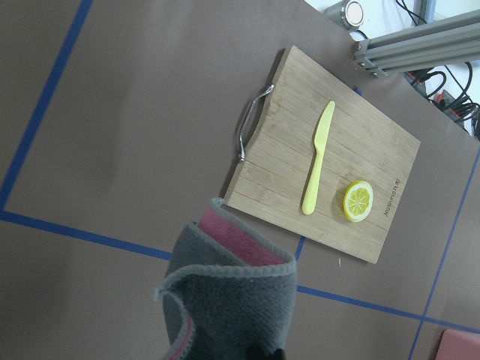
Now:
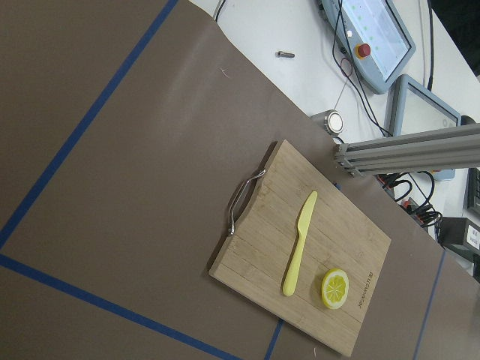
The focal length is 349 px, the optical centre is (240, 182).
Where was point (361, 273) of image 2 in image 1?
[387, 181]
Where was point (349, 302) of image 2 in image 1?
[374, 212]
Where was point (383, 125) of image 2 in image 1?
[413, 8]
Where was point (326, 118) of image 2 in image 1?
[343, 9]
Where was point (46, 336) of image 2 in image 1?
[73, 279]
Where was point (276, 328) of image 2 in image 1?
[298, 245]
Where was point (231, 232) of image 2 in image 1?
[241, 159]
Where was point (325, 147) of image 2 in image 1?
[341, 47]
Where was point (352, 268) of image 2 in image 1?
[376, 177]
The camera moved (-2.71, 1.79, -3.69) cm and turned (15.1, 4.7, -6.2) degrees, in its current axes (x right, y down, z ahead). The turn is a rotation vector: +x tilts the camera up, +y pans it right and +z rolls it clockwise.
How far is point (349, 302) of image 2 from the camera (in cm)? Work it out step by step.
Match in image 1: (374, 212)
Lens distortion: small
Corrected for the turn = (374, 212) rotated by (-15.1, -4.7, 6.2) degrees = (340, 320)
Disparity in y = 320 - 302 = 18 px
Pixels from centre = 320 - 182 = 138 px
Depth = (focal length · move down - pixels from centre · move ahead) / disparity = (349 · 1.79 - 138 · (-3.69)) / 18 = (624.71 - (-509.22)) / 18 = 1133.93 / 18 = 63.0 cm
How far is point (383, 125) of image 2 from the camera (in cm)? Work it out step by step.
Match in image 1: (413, 8)
Lens distortion: small
Corrected for the turn = (413, 8) rotated by (-15.1, -4.7, 6.2) degrees = (378, 131)
Disparity in y = 131 - 125 = 6 px, too small to triangulate
Depth ≈ 88.9 cm
